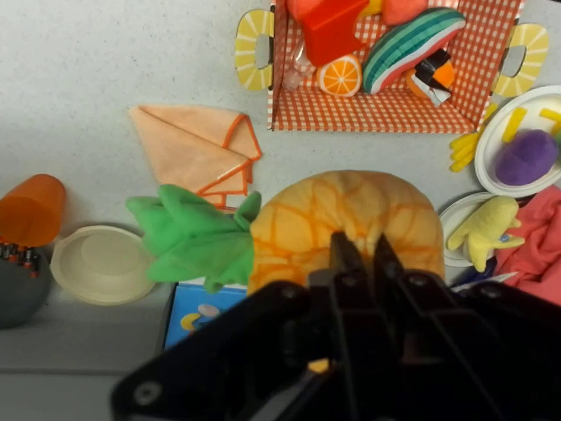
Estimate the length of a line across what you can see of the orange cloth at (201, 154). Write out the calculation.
Physical size: about 14.6 cm
Opposite edges: (142, 144), (252, 163)
Apparent size = sqrt((252 - 142)^2 + (163 - 144)^2) = 112 px
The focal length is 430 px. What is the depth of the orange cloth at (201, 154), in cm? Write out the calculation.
Depth = focal length * physical size / apparent size = 430 * 14.6 / 112 = 56.1 cm
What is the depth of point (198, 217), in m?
0.207
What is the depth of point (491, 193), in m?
0.686
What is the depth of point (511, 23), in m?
0.465
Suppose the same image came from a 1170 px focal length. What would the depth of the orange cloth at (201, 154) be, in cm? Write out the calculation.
Depth = focal length * physical size / apparent size = 1170 * 14.6 / 112 = 152.5 cm
